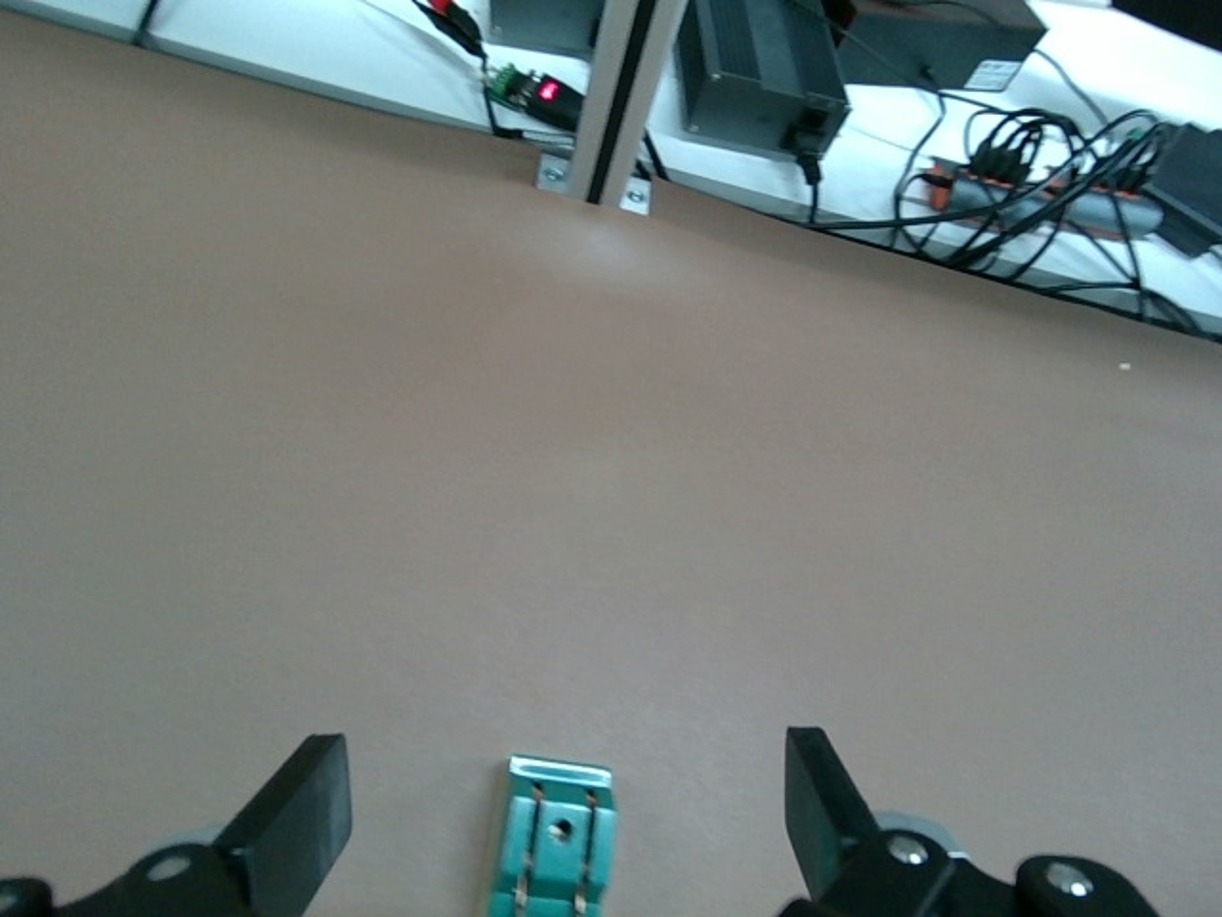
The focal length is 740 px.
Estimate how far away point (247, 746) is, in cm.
30.6
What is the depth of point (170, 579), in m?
0.328
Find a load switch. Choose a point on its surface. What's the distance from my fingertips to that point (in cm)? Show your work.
Where the fingertips would meet: at (570, 746), depth ≈ 16.4 cm
Load switch: at (558, 862), depth ≈ 27.2 cm
Forward = object depth - fingertip depth = 27.2 - 16.4 = 10.8 cm
Right of the fingertips ≈ -1.1 cm
Down from the fingertips ≈ 8.4 cm
Total distance = sqrt(forward^2 + right^2 + down^2) = sqrt(10.8^2 + (-1.1)^2 + 8.4^2) = 13.7 cm
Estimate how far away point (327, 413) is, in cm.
38.4
